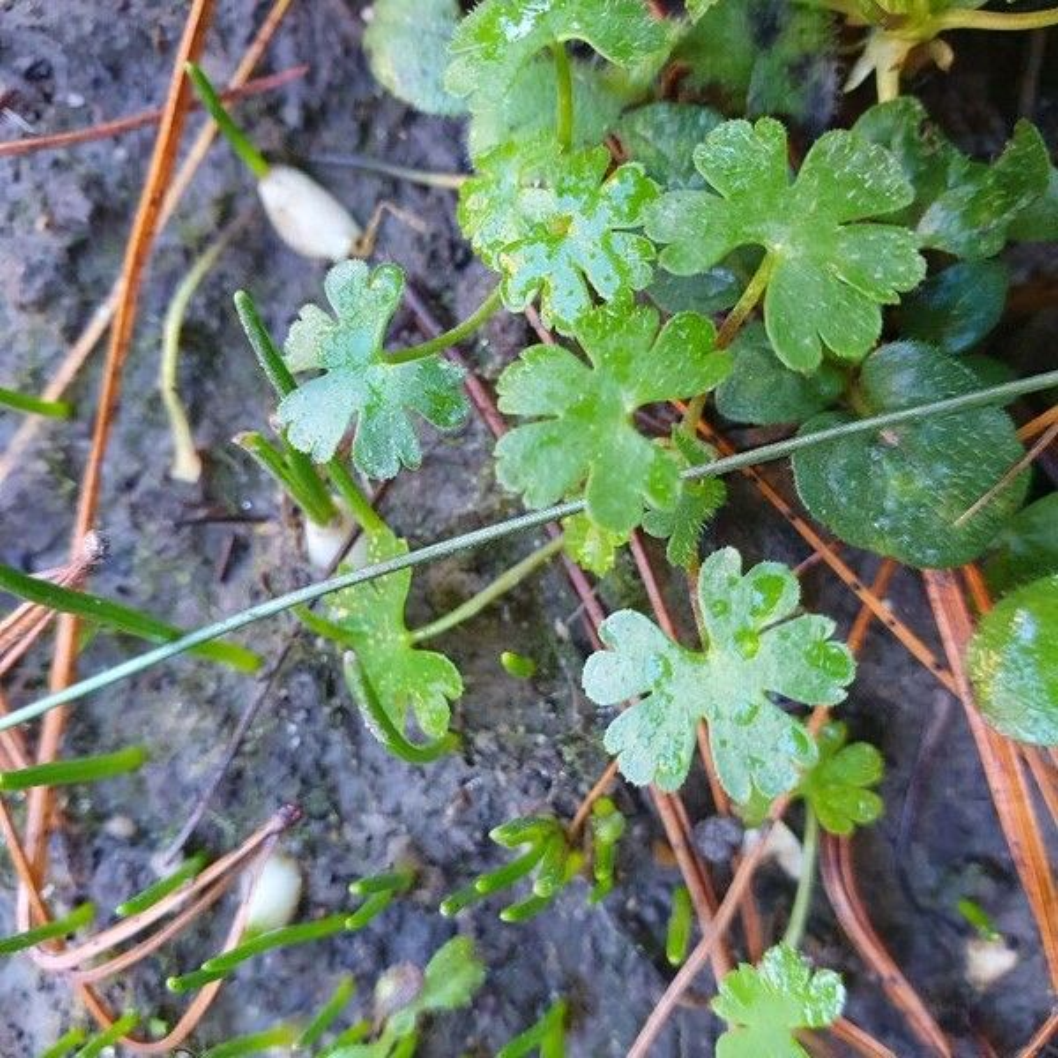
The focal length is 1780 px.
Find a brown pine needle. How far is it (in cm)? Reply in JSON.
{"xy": [998, 767], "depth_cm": 16.1}
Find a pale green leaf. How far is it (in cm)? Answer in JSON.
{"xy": [799, 235], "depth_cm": 14.2}
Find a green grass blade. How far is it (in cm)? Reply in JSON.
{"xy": [161, 887], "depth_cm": 16.0}
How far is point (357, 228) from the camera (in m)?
0.17
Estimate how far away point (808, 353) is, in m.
0.14
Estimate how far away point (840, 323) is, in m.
0.14
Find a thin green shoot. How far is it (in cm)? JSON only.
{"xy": [171, 362], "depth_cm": 17.3}
